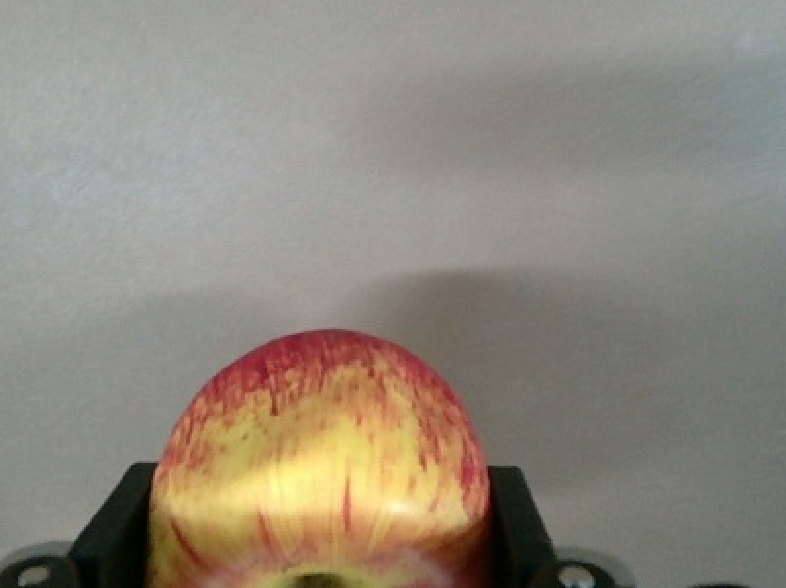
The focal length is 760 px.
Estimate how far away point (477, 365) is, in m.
0.243
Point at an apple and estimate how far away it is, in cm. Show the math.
Position in the image: (320, 541)
Opposite edges: (149, 513), (489, 513)
Size in pixels = 489 - 149 = 340 px
Physical size: about 6.0 cm
Distance from the camera = focal length * physical size / size in pixels = 760 * 6.0 / 340 = 13.4 cm
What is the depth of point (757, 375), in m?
0.238
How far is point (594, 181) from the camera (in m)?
0.234
